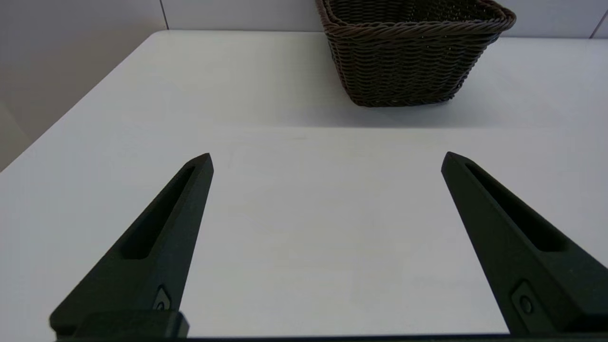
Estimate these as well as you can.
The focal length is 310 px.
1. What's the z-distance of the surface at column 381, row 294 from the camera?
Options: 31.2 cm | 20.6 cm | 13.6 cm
20.6 cm
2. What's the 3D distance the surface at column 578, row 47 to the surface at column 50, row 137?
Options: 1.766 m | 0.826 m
0.826 m
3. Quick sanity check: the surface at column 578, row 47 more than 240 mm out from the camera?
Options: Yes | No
Yes
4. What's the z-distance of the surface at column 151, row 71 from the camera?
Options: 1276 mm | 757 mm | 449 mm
449 mm
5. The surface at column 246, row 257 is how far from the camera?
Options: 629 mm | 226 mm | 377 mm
226 mm
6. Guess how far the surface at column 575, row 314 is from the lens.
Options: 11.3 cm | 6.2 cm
6.2 cm
